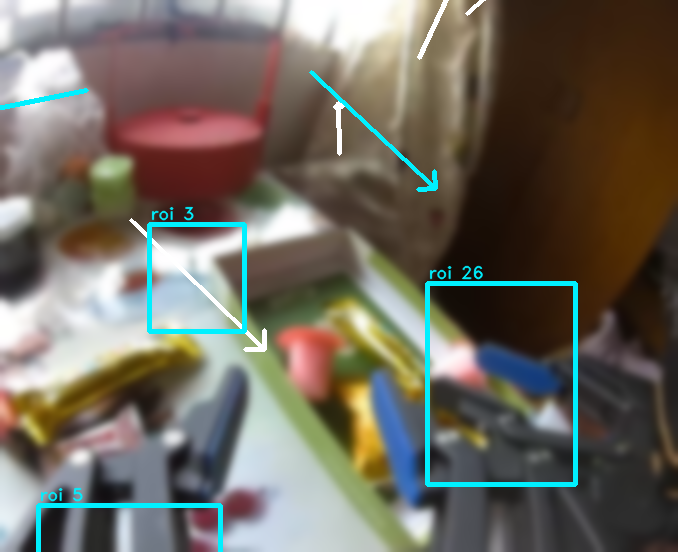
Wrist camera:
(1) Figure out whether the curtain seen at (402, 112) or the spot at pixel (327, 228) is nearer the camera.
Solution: spot at pixel (327, 228)
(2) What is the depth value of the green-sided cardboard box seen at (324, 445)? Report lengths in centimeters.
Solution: 16.7
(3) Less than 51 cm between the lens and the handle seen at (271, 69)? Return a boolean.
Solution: true
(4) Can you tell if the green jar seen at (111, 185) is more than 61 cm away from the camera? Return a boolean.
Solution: false
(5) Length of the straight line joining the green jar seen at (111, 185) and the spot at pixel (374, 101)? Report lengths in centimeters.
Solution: 57.8
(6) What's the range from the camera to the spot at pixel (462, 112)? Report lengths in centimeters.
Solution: 55.9
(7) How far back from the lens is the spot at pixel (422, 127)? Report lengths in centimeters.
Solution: 58.9
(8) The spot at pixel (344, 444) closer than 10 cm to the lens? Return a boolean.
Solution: false
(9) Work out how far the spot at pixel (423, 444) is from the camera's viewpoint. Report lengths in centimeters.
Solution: 7.4
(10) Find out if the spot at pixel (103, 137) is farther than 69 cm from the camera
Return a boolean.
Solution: false
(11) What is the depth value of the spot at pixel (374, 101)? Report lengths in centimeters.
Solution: 64.8
